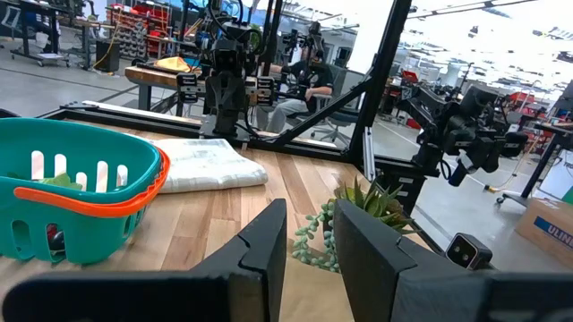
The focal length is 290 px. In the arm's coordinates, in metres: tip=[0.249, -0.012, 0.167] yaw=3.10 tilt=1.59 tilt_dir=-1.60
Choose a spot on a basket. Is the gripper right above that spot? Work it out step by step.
Basket: at (96, 217)
Where the gripper would land: below the picture
Gap right in the picture ≈ -0.168 m
Gap up in the picture ≈ 0.136 m
Picture right, in the arm's axes = (cos(yaw), sin(yaw)) = (cos(3.10), sin(3.10)) = (-0.999, 0.042)
Picture up, in the arm's axes = (-sin(yaw), cos(yaw)) = (-0.042, -0.999)
Move = gap right × picture right + gap up × picture up = -0.168 × (-0.999, 0.042) + 0.136 × (-0.042, -0.999) = (0.162, -0.143) m
Target = tip + move = (0.249, -0.012) + (0.162, -0.143) = (0.411, -0.155) m
Length of the move = √(0.162² + (-0.143)²) = 0.216 m
Lined up (within 0.02 m)? 0.216 ≥ 0.02, so no
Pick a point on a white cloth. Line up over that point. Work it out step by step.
White cloth: at (209, 168)
Where the gripper would land: below the picture
Gap right in the picture ≈ -0.127 m
Gap up in the picture ≈ 0.399 m
Picture right, in the arm's axes = (cos(yaw), sin(yaw)) = (cos(3.10), sin(3.10)) = (-0.999, 0.042)
Picture up, in the arm's axes = (-sin(yaw), cos(yaw)) = (-0.042, -0.999)
Move = gap right × picture right + gap up × picture up = -0.127 × (-0.999, 0.042) + 0.399 × (-0.042, -0.999) = (0.110, -0.404) m
Target = tip + move = (0.249, -0.012) + (0.110, -0.404) = (0.359, -0.416) m
Length of the move = √(0.110² + (-0.404)²) = 0.419 m
Already lined up (within 0.02 m)? 0.419 ≥ 0.02, so no
